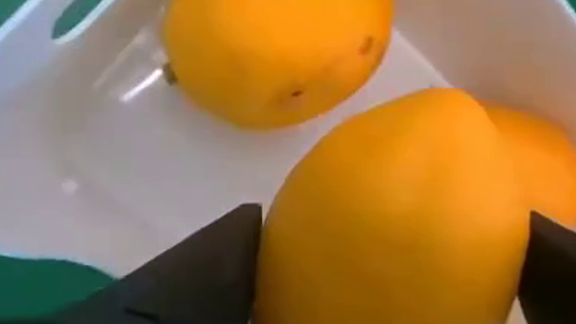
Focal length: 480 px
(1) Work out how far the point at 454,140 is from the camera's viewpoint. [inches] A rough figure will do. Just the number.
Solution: 3
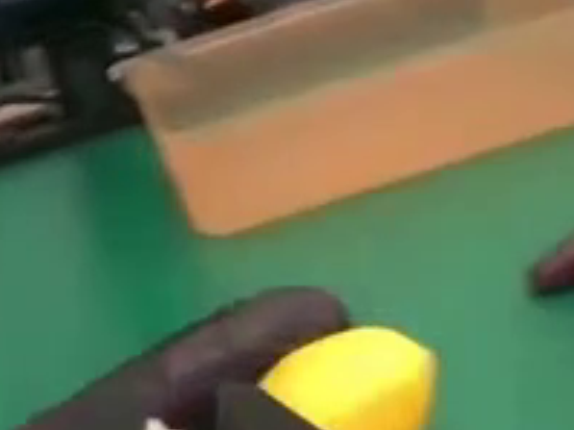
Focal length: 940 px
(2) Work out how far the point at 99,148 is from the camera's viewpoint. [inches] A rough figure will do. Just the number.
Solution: 27
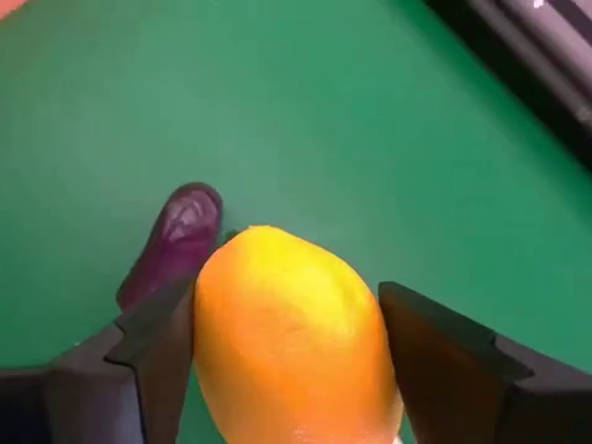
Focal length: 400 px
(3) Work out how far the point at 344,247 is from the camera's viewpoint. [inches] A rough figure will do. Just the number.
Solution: 7
